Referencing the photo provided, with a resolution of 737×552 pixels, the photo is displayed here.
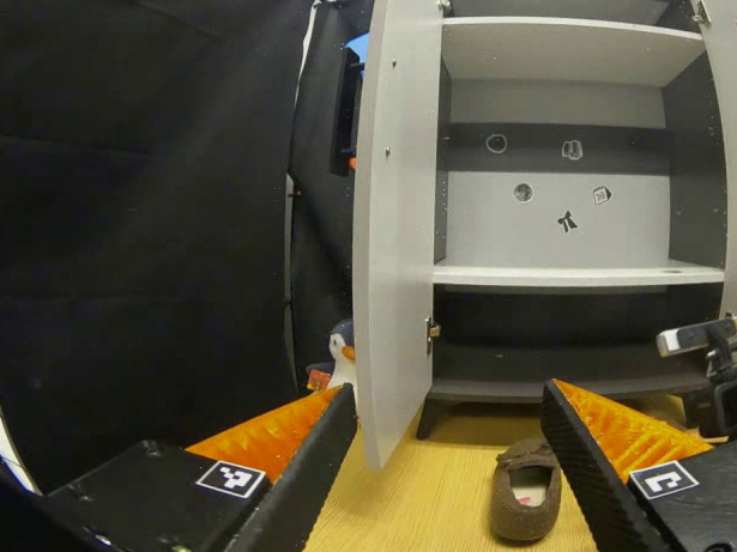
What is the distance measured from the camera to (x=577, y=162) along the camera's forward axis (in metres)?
0.664

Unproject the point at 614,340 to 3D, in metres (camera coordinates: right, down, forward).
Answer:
(0.481, 0.169, 0.651)

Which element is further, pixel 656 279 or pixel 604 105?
pixel 604 105

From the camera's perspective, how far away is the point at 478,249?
783 mm

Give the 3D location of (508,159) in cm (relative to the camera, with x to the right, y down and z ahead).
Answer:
(28.5, -27.0, 71.6)

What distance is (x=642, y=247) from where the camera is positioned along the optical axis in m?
0.651

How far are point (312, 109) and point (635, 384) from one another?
46.48 inches

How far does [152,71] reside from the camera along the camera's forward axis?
668mm

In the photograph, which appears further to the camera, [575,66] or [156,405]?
[156,405]

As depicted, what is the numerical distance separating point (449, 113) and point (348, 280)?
24.12 inches

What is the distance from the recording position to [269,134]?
104.9 centimetres

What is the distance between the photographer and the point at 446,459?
0.525 metres

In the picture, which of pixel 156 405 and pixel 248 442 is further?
pixel 156 405

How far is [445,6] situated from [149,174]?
727mm

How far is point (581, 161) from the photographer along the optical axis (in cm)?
65.9

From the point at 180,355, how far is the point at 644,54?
1.240 meters

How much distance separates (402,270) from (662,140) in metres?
0.674

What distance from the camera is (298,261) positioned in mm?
1170

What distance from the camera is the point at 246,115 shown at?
0.960 meters

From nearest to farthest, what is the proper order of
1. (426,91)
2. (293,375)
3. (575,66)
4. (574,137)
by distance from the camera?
(426,91)
(575,66)
(574,137)
(293,375)

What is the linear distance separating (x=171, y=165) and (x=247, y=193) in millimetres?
259

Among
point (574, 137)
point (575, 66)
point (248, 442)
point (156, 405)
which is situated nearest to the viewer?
point (248, 442)

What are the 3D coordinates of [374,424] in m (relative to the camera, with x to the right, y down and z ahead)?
(-0.001, 0.149, 0.317)
